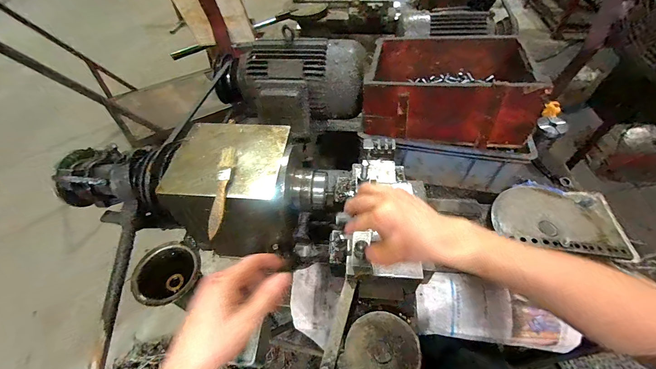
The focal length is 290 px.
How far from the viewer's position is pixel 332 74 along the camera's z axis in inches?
26.14

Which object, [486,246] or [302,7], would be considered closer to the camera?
[486,246]

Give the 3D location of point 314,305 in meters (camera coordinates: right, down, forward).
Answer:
(-0.029, 0.254, 0.598)

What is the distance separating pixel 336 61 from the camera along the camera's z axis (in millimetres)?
664

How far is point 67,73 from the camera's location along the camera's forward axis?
5.764ft

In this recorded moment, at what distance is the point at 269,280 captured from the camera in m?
0.28

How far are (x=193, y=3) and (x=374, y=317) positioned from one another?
92.2 cm

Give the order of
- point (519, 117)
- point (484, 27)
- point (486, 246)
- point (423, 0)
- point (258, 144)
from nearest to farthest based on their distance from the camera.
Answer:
1. point (486, 246)
2. point (258, 144)
3. point (519, 117)
4. point (484, 27)
5. point (423, 0)

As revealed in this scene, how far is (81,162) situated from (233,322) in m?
0.45

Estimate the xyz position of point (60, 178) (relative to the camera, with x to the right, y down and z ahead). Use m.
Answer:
(-0.455, -0.011, 0.483)

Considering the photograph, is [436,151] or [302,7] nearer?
[436,151]

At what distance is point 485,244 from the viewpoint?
297mm

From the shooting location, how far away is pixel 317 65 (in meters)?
0.67

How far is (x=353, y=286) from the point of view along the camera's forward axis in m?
0.44

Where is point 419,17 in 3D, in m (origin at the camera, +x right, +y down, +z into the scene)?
(0.277, -0.504, 0.862)

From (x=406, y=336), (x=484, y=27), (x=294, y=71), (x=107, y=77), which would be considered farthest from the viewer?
(x=107, y=77)

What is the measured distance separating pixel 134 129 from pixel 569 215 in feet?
6.73

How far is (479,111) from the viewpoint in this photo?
587mm

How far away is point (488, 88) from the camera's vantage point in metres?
0.55

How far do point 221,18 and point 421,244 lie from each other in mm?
881

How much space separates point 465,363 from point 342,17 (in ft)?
4.17

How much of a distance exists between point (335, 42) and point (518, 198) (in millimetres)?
530

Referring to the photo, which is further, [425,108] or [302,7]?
[302,7]
